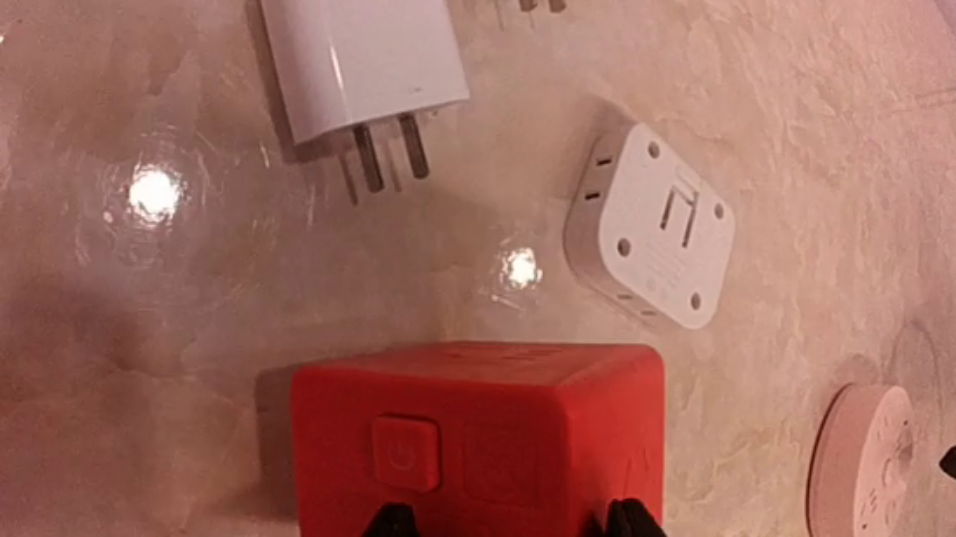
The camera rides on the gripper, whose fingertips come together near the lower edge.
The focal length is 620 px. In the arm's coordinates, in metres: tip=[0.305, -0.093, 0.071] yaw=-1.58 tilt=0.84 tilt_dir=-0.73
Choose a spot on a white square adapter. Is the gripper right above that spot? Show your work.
White square adapter: at (649, 229)
Where the gripper would land: (509, 525)
Gap right in the image ≈ 0.090 m
Gap up in the image ≈ 0.061 m
Image right, in the arm's axes = (cos(yaw), sin(yaw)) = (cos(-1.58), sin(-1.58)) = (-0.009, -1.000)
Image up, in the arm's axes = (-sin(yaw), cos(yaw)) = (1.000, -0.009)
Move = gap right · image right + gap up · image up = 0.090 · (-0.009, -1.000) + 0.061 · (1.000, -0.009) = (0.060, -0.091) m
Target = tip + move = (0.305, -0.093) + (0.060, -0.091) = (0.365, -0.184) m
Distance to move = √(0.060² + (-0.091)²) = 0.109 m
Lined up (within 0.02 m)? 0.109 ≥ 0.02, so no
